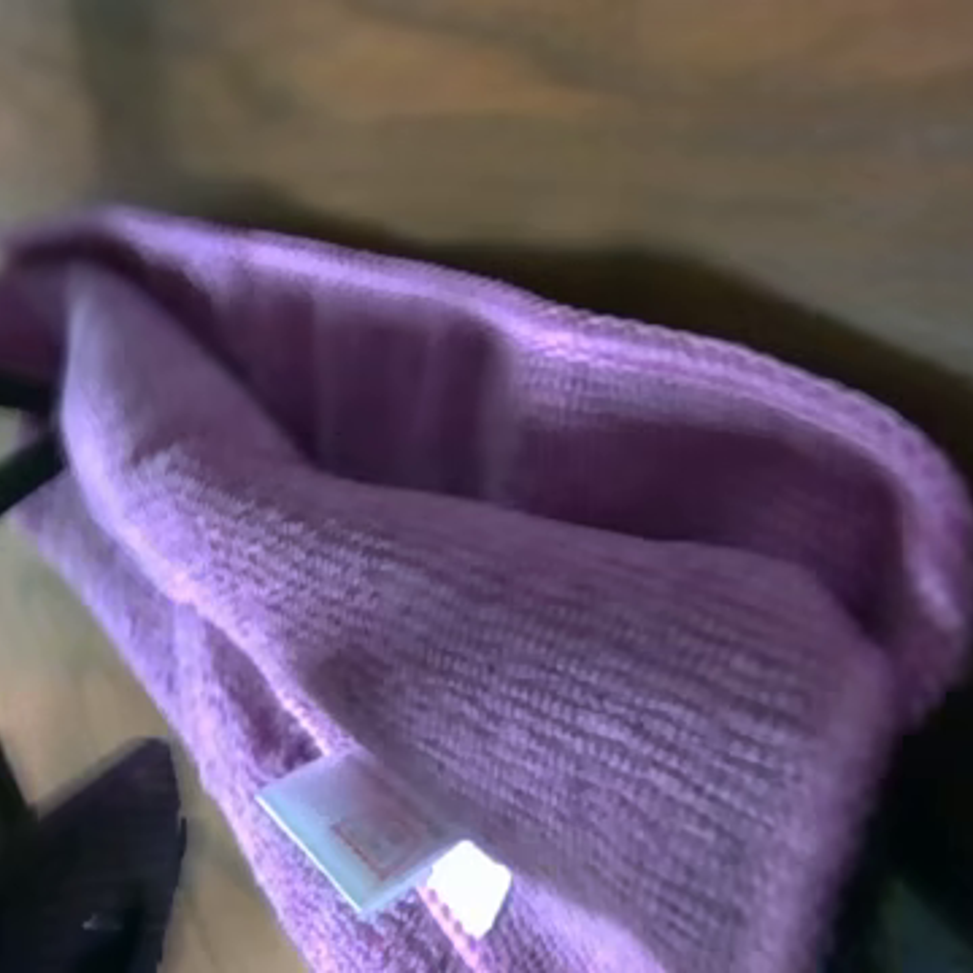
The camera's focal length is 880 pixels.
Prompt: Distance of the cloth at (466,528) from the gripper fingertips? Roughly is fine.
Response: 3 cm.

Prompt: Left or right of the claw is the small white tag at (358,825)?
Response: Left, I think.

